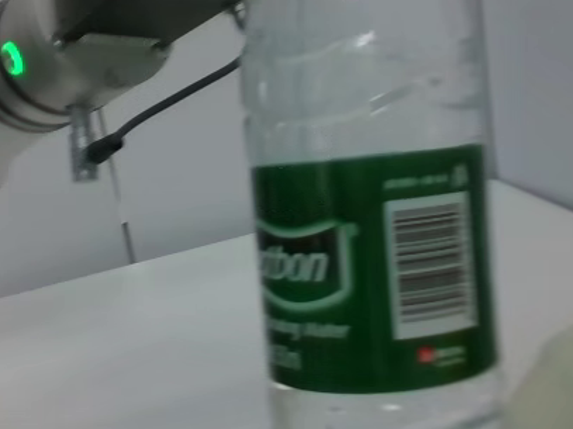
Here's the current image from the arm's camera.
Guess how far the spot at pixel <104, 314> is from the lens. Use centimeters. approximately 68.1 centimeters
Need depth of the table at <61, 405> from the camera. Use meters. approximately 0.552 meters
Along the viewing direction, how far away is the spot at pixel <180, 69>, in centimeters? approximately 76.2 centimeters
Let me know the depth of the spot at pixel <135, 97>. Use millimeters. approximately 760 millimeters
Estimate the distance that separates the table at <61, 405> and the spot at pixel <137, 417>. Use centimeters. approximately 6.0 centimeters
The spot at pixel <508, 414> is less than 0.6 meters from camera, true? yes
